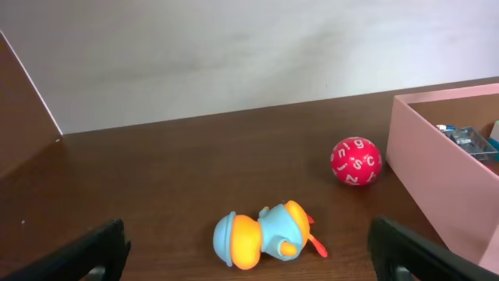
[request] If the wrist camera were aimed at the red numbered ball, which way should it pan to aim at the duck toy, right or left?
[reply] left
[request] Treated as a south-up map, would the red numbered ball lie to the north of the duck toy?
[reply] no
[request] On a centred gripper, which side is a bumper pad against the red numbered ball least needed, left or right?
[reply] left
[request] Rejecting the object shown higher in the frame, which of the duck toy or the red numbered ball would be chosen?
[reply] the duck toy
